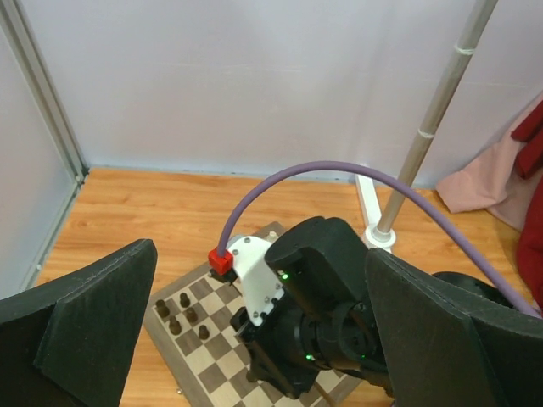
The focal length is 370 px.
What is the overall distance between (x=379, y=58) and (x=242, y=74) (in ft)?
0.766

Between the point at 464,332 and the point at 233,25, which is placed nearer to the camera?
the point at 464,332

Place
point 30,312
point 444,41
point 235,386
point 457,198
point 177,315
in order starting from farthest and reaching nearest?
point 457,198 → point 444,41 → point 177,315 → point 235,386 → point 30,312

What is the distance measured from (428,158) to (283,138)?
30.9 centimetres

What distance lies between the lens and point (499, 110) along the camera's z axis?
692mm

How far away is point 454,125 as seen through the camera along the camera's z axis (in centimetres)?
71.6

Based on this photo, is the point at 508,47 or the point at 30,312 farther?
the point at 508,47

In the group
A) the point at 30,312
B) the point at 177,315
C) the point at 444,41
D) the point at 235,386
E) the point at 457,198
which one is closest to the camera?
the point at 30,312

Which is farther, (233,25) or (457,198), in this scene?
(457,198)

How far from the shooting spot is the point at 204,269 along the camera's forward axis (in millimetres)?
602

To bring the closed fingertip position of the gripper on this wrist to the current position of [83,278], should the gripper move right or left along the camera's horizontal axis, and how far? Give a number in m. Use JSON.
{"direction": "left", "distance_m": 0.047}

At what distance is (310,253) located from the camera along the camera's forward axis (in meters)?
0.249

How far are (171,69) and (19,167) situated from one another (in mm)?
305

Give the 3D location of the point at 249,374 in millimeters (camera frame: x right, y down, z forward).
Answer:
(-30, 224, 475)

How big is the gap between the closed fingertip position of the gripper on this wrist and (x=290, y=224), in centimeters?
56.6

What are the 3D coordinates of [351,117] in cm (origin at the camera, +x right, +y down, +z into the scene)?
(15.3, -16.4, 70.6)

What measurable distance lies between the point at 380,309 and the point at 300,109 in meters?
0.599

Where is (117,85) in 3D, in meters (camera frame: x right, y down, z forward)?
(-0.277, -0.213, 0.650)

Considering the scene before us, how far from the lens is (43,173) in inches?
26.45

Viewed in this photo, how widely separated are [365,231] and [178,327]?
37.2 centimetres

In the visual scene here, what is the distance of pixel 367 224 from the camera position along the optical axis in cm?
71.0

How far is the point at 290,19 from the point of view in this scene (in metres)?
0.570

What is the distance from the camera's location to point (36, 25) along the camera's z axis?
570 mm

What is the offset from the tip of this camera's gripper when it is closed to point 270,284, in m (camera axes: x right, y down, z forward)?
(0.004, 0.056, 0.196)

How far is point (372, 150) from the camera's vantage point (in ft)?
2.513

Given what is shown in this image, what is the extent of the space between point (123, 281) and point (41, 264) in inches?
25.10

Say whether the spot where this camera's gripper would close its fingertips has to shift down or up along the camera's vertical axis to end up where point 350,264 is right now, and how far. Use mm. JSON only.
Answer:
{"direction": "down", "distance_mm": 21}
